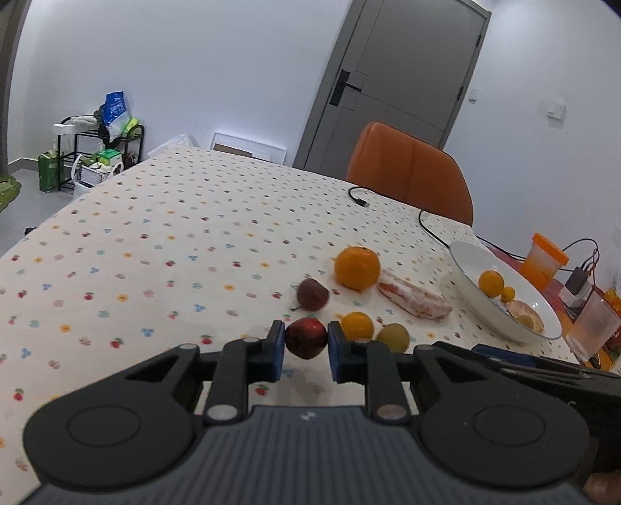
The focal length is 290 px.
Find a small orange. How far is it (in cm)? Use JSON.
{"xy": [356, 265], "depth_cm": 25.5}
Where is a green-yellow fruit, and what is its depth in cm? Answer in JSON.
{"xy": [393, 335], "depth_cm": 19.4}
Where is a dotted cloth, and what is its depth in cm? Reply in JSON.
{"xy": [197, 246], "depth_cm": 24.5}
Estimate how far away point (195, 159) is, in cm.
44.1
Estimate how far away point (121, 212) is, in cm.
24.6
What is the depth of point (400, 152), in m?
0.733
